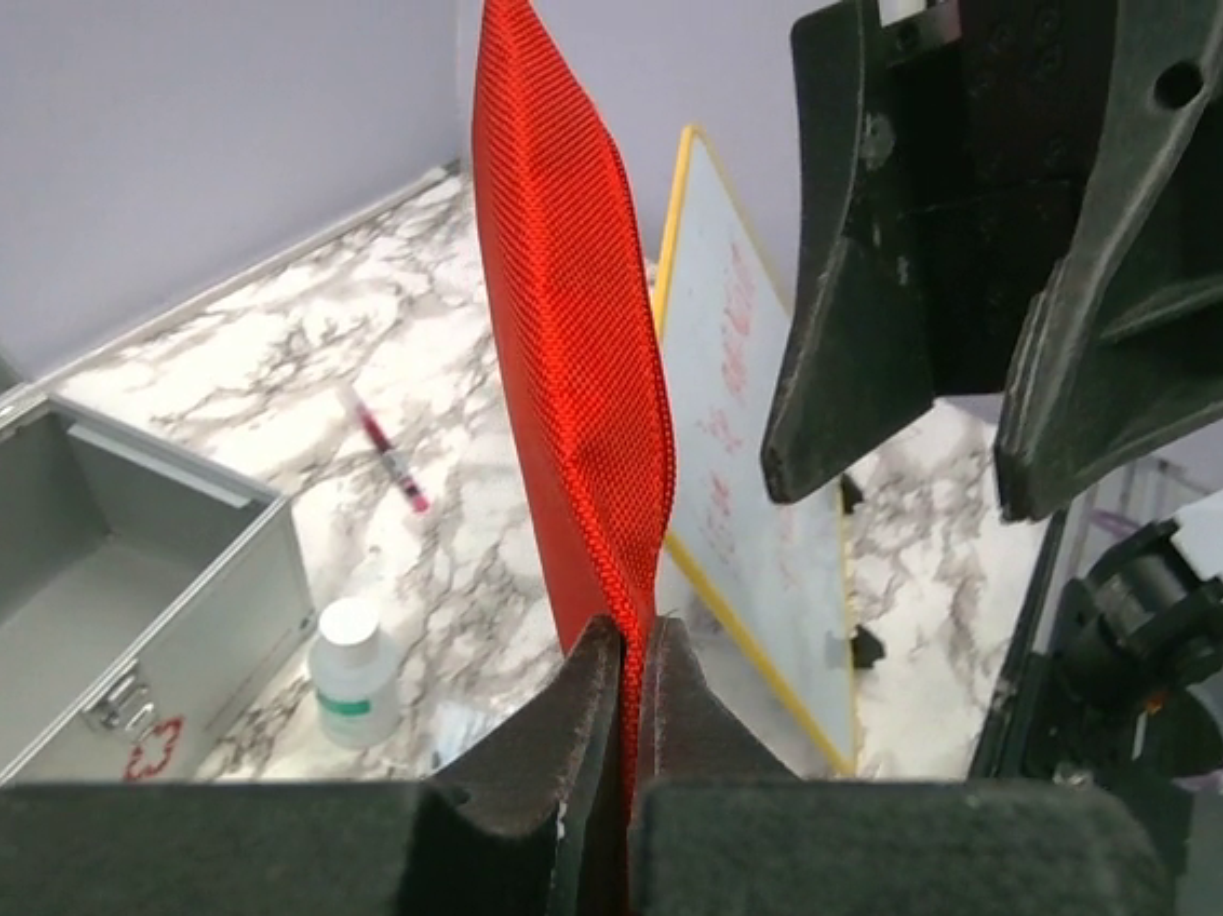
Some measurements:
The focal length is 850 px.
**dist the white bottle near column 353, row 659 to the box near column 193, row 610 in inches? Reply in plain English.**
Looks like 3.1 in.

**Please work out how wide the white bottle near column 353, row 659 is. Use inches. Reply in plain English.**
About 1.7 in.

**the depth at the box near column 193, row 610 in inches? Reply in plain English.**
15.9 in from the camera.

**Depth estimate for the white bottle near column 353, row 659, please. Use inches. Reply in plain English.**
17.0 in.

